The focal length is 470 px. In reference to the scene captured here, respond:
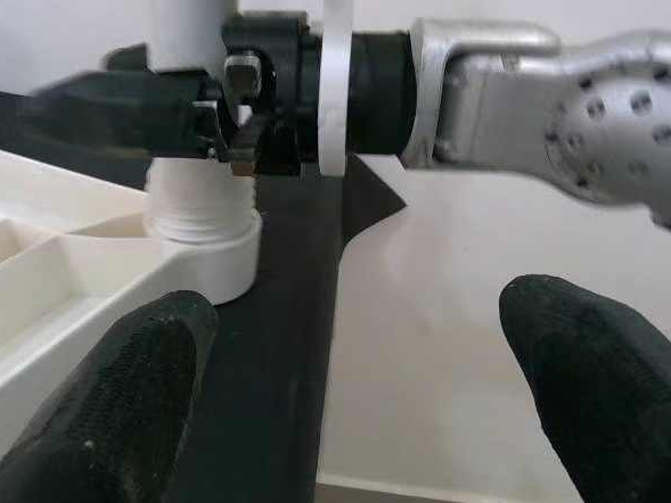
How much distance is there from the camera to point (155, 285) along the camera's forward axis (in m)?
0.244

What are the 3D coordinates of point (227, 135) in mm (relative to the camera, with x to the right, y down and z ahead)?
(-40, -43, 170)

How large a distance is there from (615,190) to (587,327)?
0.109m

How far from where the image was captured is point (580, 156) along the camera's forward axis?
0.529 ft

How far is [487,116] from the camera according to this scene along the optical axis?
16.3 cm

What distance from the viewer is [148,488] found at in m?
0.067

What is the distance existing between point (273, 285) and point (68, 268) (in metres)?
0.130

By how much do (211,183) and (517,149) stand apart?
0.154 m

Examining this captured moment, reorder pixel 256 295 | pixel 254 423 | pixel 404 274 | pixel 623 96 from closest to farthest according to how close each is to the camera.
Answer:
pixel 623 96 → pixel 254 423 → pixel 256 295 → pixel 404 274

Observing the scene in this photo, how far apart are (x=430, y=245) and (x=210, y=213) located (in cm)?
36.8

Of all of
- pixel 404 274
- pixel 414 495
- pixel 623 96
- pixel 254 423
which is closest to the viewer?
pixel 623 96

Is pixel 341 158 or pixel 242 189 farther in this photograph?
pixel 242 189

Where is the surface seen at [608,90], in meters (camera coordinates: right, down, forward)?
(0.089, -0.052, 0.151)

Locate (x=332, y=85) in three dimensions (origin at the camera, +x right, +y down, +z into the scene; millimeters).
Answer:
(-1, -57, 159)

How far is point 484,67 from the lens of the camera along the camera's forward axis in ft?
0.512

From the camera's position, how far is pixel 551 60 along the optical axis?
0.508ft

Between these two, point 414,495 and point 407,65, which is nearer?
point 407,65

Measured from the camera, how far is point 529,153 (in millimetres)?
168

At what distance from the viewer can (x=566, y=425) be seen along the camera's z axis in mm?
80

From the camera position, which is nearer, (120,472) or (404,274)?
(120,472)

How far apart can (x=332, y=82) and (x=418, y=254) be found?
1.456 ft

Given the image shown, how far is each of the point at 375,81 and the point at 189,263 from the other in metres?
0.157

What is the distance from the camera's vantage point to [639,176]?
157 mm
